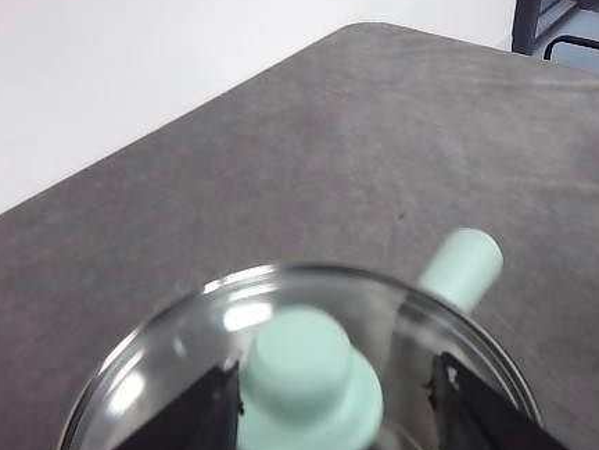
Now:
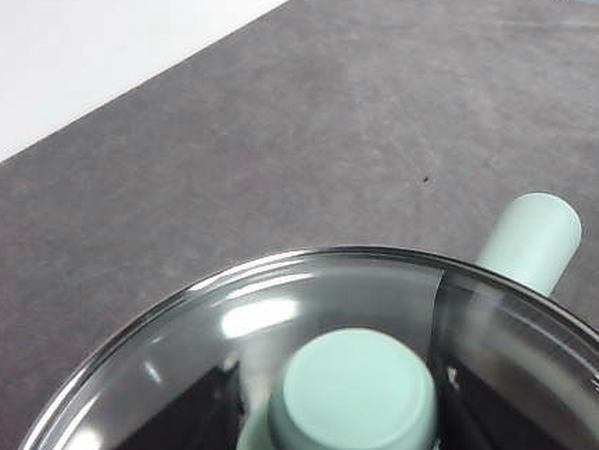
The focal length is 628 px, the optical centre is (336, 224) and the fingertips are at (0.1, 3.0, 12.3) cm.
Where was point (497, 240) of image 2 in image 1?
[434, 266]
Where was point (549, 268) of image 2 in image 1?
[471, 289]
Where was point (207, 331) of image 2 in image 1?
[212, 324]
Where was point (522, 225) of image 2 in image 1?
[453, 254]
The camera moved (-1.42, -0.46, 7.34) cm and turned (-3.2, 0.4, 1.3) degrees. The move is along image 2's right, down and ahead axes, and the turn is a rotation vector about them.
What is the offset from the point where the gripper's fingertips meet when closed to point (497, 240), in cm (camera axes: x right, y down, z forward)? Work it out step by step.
In image 1: (434, 266)
Lens distortion: small
Corrected for the turn = (434, 266) rotated by (3.2, -0.4, -1.3) degrees = (430, 229)
Parallax in x = 430 - 497 = -67 px
Pixels from centre = 430 - 336 = 94 px
Depth = (focal length × move right - pixels from centre × move ahead) / parallax = (628 × (-1.42) - 94 × 7.34) / (-67) = (-891.76 - 689.96) / (-67) = -1581.72 / (-67) = 23.6 cm
Right of the camera = (x - centre x) × depth / focal length = (497 - 336) × 23.6 / 628 = 6.1 cm
Down from the camera = (y - centre y) × depth / focal length = (240 - 224) × 23.6 / 628 = 0.6 cm
From the fingertips = (right, down, depth) - fingertips = (6.1, 0.6, 23.6) - (0.1, 3.0, 12.3) = (6.0, -2.4, 11.3) cm
Between the fingers? no
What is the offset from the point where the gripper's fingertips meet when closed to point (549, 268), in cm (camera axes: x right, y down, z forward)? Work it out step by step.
In image 1: (471, 289)
Lens distortion: small
Corrected for the turn = (471, 289) rotated by (3.2, -0.4, -1.3) degrees = (467, 251)
Parallax in x = 467 - 549 = -82 px
Pixels from centre = 467 - 336 = 131 px
Depth = (focal length × move right - pixels from centre × move ahead) / parallax = (628 × (-1.42) - 131 × 7.34) / (-82) = (-891.76 - 961.54) / (-82) = -1853.3 / (-82) = 22.6 cm
Right of the camera = (x - centre x) × depth / focal length = (549 - 336) × 22.6 / 628 = 7.7 cm
Down from the camera = (y - centre y) × depth / focal length = (268 - 224) × 22.6 / 628 = 1.6 cm
From the fingertips = (right, down, depth) - fingertips = (7.7, 1.6, 22.6) - (0.1, 3.0, 12.3) = (7.6, -1.4, 10.3) cm
Between the fingers? no
